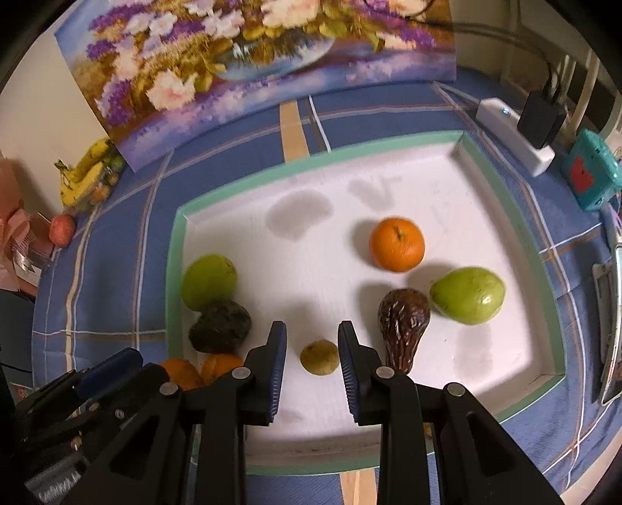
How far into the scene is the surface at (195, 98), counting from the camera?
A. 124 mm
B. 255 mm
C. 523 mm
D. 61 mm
B
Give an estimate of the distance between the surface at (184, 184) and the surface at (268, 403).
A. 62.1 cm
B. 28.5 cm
B
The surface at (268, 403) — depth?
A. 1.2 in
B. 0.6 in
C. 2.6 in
C
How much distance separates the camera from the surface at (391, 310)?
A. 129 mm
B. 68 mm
A
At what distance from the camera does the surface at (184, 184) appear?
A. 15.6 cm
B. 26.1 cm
B
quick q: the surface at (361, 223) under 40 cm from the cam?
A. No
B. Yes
B
